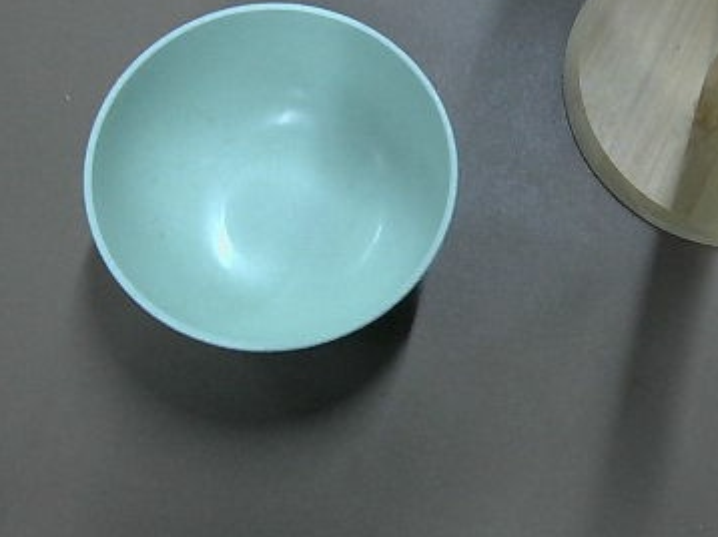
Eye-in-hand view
> Estimate the pale green bowl's real width, not how big it looks in the image. (Unit: metres)
Approximately 0.133m.
> Report the depth value at the pale green bowl. (Unit: metres)
Approximately 0.387m.
